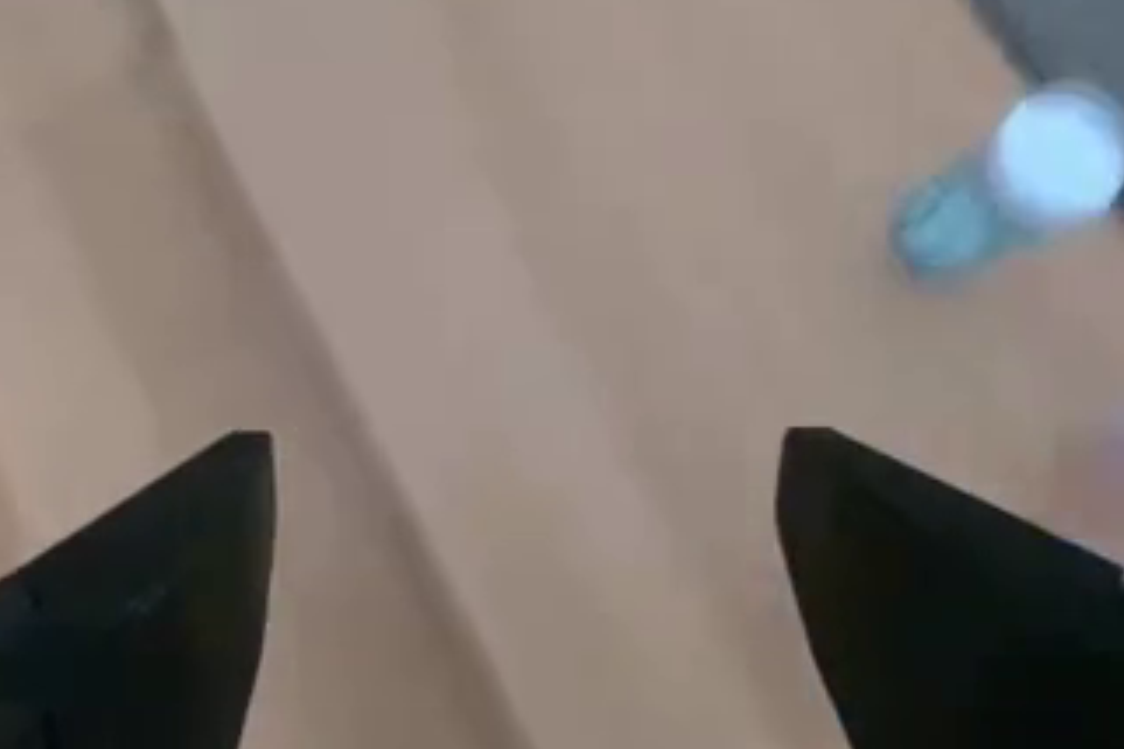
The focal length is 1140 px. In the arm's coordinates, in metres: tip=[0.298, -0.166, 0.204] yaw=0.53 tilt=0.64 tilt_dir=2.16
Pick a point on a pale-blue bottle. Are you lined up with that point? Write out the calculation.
Pale-blue bottle: pixel (1013, 180)
Spot straight below the gripper: (492, 552)
Gap right in the picture ≈ 0.103 m
Gap up in the picture ≈ 0.068 m
Picture right, in the arm's axes = (cos(yaw), sin(yaw)) = (cos(0.53), sin(0.53)) = (0.863, 0.506)
Picture up, in the arm's axes = (-sin(yaw), cos(yaw)) = (-0.506, 0.863)
Move = gap right * picture right + gap up * picture up = 0.103 * (0.863, 0.506) + 0.068 * (-0.506, 0.863) = (0.054, 0.111) m
New position = tip + move = (0.298, -0.166) + (0.054, 0.111) = (0.352, -0.055) m
Distance to move = sqrt(0.054^2 + 0.111^2) = 0.123 m
Lined up (within 0.02 m)? 0.123 >= 0.02, so no
